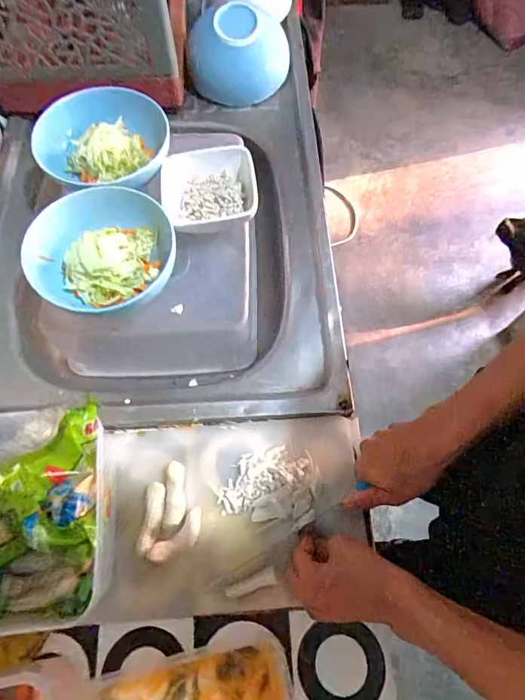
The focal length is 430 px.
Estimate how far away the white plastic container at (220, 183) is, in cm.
55.9
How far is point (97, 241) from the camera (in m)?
0.475
